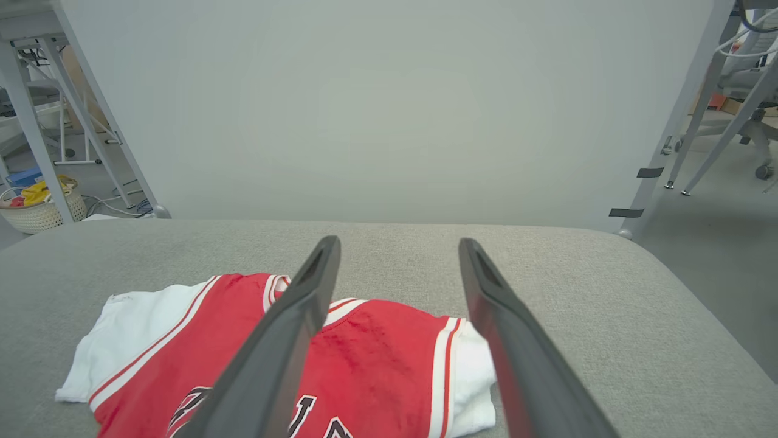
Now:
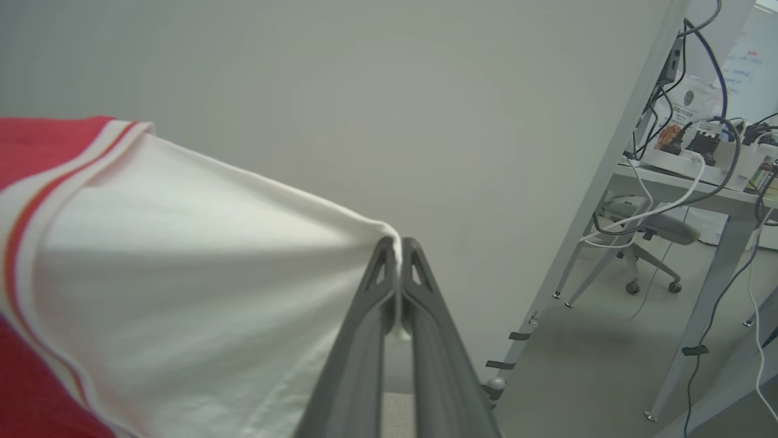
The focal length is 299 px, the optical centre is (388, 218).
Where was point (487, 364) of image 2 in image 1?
[611, 213]
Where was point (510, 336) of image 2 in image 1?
[639, 173]
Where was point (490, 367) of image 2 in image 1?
[614, 217]
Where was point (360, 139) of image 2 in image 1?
out of view
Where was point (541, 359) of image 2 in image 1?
[659, 243]
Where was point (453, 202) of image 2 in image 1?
[566, 15]
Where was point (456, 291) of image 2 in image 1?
[574, 127]
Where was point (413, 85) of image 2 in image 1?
out of view
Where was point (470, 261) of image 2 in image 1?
[588, 86]
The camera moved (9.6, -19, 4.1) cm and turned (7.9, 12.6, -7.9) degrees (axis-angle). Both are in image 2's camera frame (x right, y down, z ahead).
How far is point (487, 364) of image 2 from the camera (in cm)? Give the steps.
Match in image 1: (611, 213)
Lens distortion: small
Corrected for the turn = (611, 213) rotated by (-7.9, -12.6, 7.9) degrees = (520, 276)
Shift in y = 276 - 364 = -88 px
Pixels from centre = 276 - 218 = 58 px
Depth = (focal length * move down - pixels from centre * move ahead) / shift = (299 * (-19) - 58 * 4.1) / (-88) = (-5681 - 237.8) / (-88) = -5918.8 / (-88) = 67.3 cm
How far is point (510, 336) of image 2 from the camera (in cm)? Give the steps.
Match in image 1: (639, 173)
Lens distortion: small
Corrected for the turn = (639, 173) rotated by (-7.9, -12.6, 7.9) degrees = (543, 244)
Shift in y = 244 - 336 = -92 px
Pixels from centre = 244 - 218 = 26 px
Depth = (focal length * move down - pixels from centre * move ahead) / shift = (299 * (-19) - 26 * 4.1) / (-92) = (-5681 - 106.6) / (-92) = -5787.6 / (-92) = 62.9 cm
